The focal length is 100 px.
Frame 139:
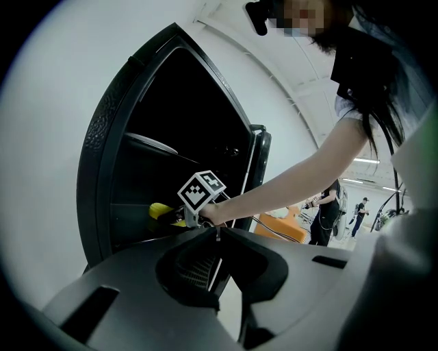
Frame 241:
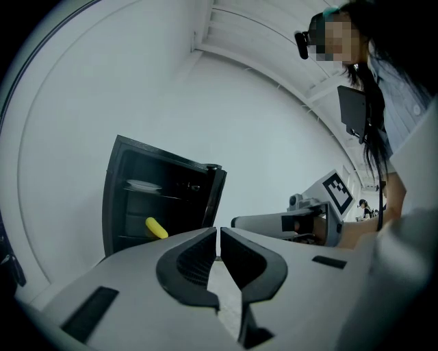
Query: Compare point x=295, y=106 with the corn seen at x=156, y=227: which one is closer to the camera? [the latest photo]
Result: The corn seen at x=156, y=227 is closer to the camera.
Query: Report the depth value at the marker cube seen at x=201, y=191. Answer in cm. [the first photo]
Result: Close to 20.9 cm.
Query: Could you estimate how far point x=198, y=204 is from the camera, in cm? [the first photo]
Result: Roughly 20.8 cm from the viewpoint.
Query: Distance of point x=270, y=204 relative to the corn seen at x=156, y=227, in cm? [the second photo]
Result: Straight line: 127.8 cm.
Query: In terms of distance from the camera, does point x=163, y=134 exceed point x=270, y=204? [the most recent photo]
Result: no
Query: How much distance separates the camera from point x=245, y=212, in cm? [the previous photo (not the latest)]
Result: Point x=245, y=212 sits about 21.5 cm away.
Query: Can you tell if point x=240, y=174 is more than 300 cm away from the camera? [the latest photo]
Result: no
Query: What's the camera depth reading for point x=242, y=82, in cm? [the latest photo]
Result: Approximately 113.3 cm.
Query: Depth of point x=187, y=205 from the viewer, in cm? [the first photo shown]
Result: 21.2 cm.
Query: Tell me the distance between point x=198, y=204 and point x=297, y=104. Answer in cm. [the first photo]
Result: roughly 274.0 cm
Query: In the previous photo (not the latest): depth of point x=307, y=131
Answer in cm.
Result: I'd estimate 215.9 cm.
